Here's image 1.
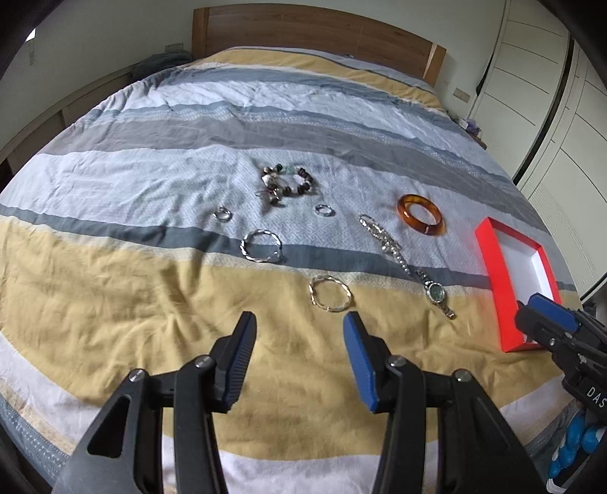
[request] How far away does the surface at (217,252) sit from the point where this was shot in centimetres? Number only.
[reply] 21.2
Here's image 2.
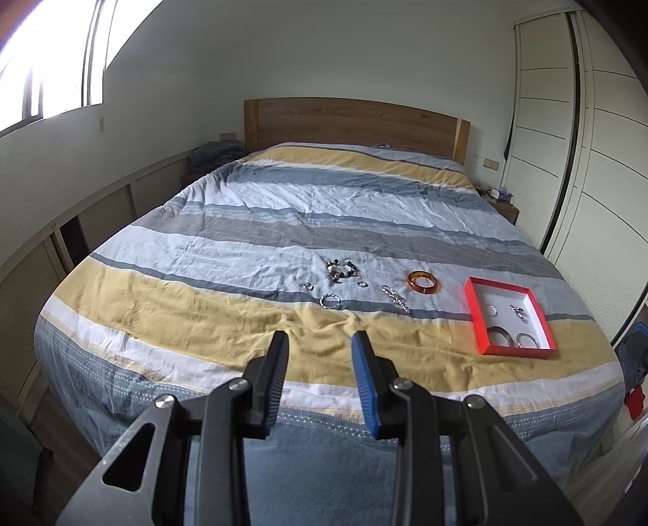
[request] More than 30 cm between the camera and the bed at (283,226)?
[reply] Yes
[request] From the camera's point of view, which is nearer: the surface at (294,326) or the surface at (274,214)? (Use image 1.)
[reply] surface at (294,326)
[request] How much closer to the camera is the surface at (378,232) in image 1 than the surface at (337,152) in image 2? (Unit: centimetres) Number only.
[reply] 124.0
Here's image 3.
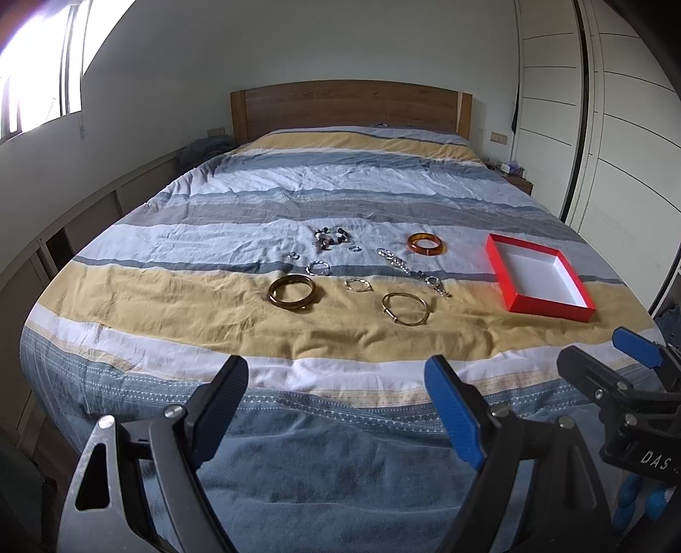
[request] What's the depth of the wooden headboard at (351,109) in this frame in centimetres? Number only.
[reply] 159.7
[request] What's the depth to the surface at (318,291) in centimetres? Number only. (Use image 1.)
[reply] 20.3
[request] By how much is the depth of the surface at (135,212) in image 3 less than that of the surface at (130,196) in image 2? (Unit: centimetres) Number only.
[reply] 52.4
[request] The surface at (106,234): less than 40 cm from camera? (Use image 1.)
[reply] Yes
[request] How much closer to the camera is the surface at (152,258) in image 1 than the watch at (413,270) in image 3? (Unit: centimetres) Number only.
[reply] 25.3
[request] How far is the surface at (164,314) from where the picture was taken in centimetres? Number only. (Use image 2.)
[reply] 41.8
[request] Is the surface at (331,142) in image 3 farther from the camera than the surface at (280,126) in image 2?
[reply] No
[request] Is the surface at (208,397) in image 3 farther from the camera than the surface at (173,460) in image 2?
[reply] Yes
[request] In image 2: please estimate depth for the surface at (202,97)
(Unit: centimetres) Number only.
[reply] 158.2
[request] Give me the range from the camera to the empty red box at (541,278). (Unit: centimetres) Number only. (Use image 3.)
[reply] 42.8
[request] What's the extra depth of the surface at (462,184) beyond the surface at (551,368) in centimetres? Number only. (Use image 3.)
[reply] 66.2
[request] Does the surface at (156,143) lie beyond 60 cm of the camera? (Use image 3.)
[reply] Yes
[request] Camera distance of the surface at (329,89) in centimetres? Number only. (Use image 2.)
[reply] 157.5
